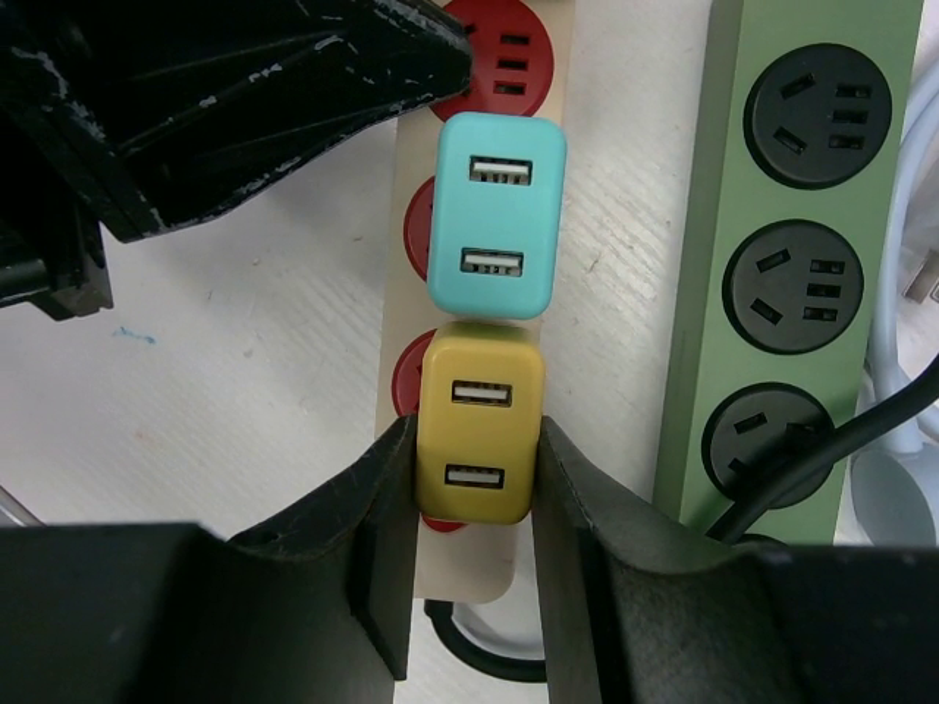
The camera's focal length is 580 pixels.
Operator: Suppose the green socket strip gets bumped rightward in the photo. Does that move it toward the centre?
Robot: no
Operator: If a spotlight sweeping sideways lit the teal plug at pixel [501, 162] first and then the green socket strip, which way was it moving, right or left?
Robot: right
